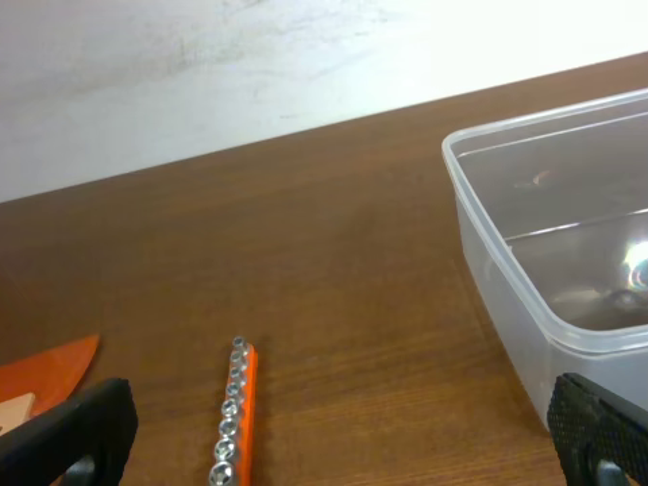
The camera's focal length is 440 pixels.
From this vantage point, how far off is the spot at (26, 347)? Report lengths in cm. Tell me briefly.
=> The distance from the camera to the spot at (26, 347) is 39.1 cm.
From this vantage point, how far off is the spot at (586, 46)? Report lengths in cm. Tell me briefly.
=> The distance from the camera to the spot at (586, 46) is 55.9 cm.
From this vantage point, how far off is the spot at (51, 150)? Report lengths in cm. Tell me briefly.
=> The distance from the camera to the spot at (51, 150) is 63.7 cm.
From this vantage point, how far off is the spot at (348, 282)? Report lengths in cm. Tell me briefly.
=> The distance from the camera to the spot at (348, 282) is 35.7 cm.
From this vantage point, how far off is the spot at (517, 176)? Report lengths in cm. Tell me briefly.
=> The distance from the camera to the spot at (517, 176) is 30.7 cm.
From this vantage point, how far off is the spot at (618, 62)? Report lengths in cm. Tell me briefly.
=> The distance from the camera to the spot at (618, 62) is 55.9 cm.
